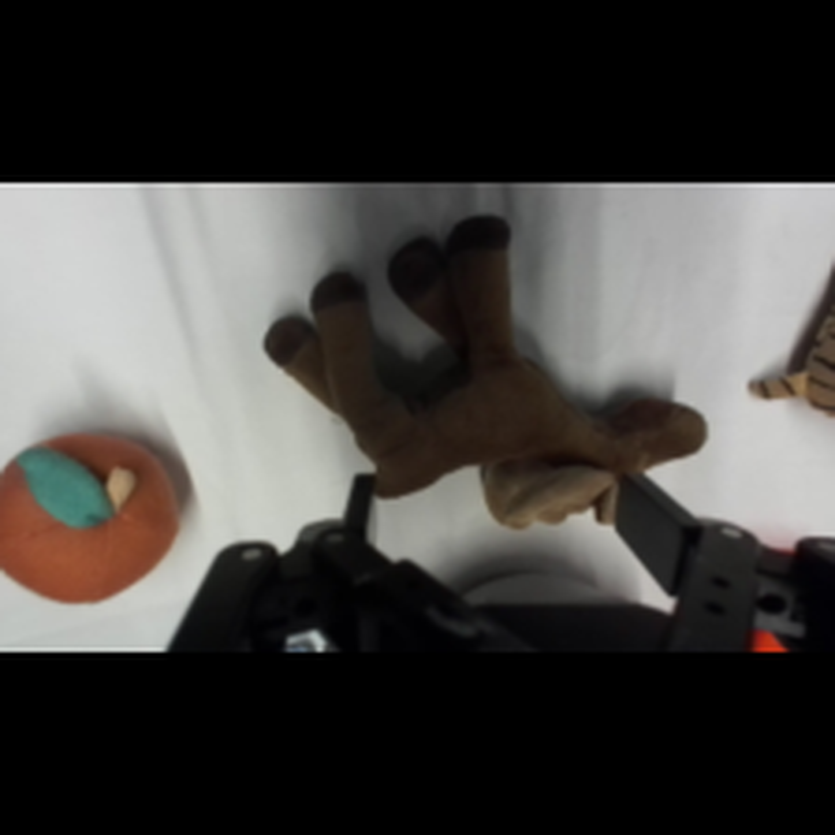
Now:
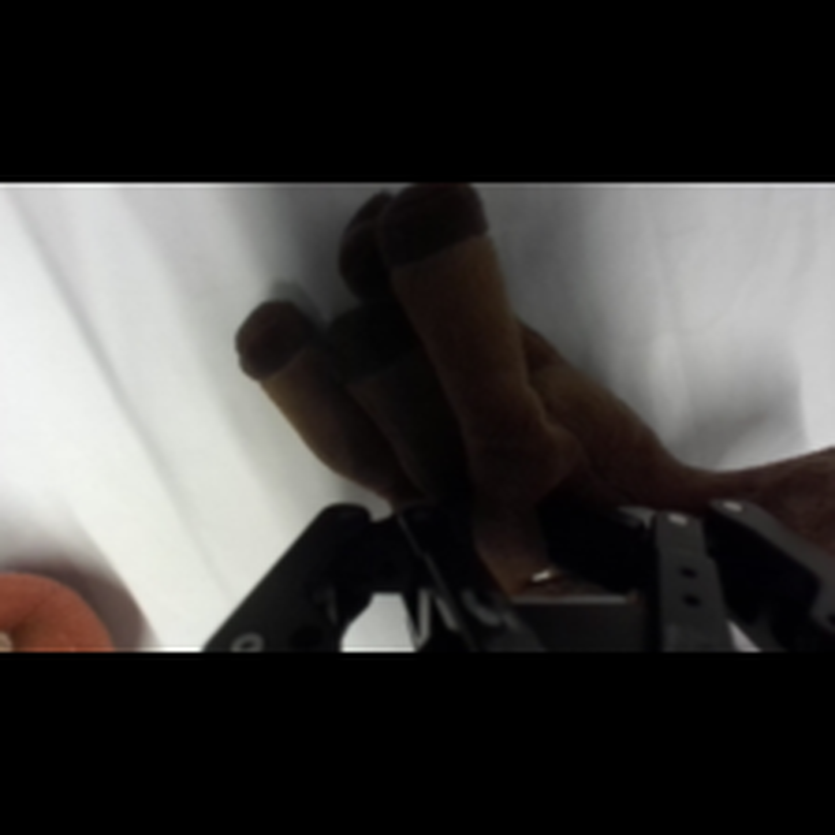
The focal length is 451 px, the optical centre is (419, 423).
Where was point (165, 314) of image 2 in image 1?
[258, 284]
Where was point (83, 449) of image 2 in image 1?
[178, 362]
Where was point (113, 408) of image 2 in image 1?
[206, 338]
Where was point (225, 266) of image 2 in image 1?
[305, 261]
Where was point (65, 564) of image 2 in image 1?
[144, 440]
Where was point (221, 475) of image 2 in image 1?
[272, 396]
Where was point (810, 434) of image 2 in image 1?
hidden
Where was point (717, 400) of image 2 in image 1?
[593, 403]
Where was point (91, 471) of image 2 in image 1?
[179, 378]
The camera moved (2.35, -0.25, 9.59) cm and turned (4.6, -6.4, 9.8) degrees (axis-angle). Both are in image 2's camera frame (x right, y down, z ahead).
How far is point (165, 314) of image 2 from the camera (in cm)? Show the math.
Match in image 1: (258, 284)
Lens distortion: small
Corrected for the turn = (258, 284) rotated by (-4.6, 6.4, -9.8) degrees = (298, 350)
Parallax in x = 298 - 165 = 133 px
Pixels from centre = 298 - 419 = -121 px
Depth = (focal length * move right - pixels from centre * move ahead) / parallax = (451 * 2.35 - (-121) * 9.59) / 133 = (1059.85 - (-1160.39)) / 133 = 2220.24 / 133 = 16.7 cm
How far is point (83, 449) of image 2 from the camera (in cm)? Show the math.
Match in image 1: (178, 362)
Lens distortion: small
Corrected for the turn = (178, 362) rotated by (-4.6, 6.4, -9.8) degrees = (237, 436)
Parallax in x = 237 - 83 = 154 px
Pixels from centre = 237 - 419 = -182 px
Depth = (focal length * move right - pixels from centre * move ahead) / parallax = (451 * 2.35 - (-182) * 9.59) / 154 = (1059.85 - (-1745.38)) / 154 = 2805.23 / 154 = 18.2 cm
